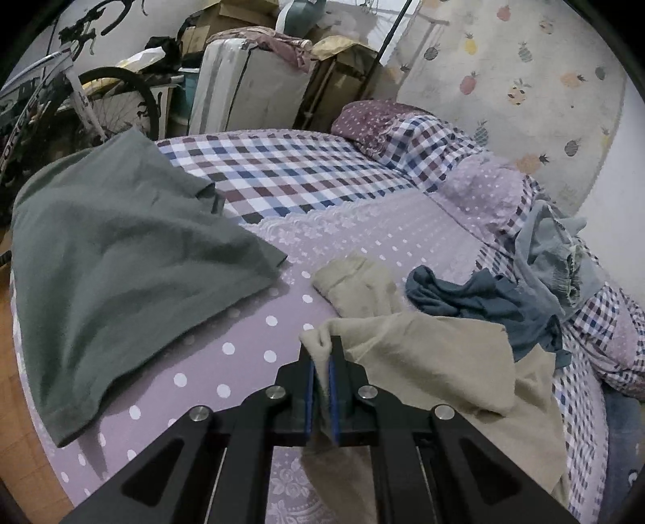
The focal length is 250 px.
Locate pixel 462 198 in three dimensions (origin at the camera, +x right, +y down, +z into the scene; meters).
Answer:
(0.418, -0.231, 0.600)

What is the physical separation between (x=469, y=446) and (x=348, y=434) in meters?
0.037

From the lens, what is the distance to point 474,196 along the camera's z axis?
1.905ft

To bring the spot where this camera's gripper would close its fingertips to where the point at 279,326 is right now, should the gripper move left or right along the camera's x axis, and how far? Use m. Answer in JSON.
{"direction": "left", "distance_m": 0.029}

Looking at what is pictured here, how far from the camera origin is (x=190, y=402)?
129 millimetres

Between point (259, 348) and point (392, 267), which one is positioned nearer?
point (259, 348)

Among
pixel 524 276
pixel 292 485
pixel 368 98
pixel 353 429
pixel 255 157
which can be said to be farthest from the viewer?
pixel 368 98

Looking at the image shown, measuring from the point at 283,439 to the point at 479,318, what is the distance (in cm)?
32.4

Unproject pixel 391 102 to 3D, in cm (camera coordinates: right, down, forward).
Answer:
(28.9, -69.1, 76.0)

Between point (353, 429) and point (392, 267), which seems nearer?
point (353, 429)

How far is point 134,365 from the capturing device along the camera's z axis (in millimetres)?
120

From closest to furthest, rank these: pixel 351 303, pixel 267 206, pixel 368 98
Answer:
pixel 351 303 < pixel 267 206 < pixel 368 98

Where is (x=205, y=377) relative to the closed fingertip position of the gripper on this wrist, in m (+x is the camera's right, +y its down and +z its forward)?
(-0.074, 0.030, 0.013)

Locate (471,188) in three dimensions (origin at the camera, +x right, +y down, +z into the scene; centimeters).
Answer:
(44.0, -26.0, 57.9)

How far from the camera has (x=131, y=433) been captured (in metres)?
0.101

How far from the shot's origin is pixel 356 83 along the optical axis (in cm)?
93.7

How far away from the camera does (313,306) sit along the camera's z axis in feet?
0.703

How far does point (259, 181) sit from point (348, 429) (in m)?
0.351

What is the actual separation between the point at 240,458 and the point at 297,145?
0.587m

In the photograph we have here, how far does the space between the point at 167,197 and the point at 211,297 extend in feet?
0.405

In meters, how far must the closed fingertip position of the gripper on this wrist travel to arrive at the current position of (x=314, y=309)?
0.083

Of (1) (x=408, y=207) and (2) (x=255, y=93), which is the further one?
(2) (x=255, y=93)

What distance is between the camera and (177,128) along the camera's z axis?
3.114 feet

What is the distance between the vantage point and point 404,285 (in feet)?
1.011

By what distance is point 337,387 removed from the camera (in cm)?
8.1

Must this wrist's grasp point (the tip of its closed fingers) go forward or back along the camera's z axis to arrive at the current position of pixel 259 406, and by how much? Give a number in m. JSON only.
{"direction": "back", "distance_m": 0.060}

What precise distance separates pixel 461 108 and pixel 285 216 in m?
1.175
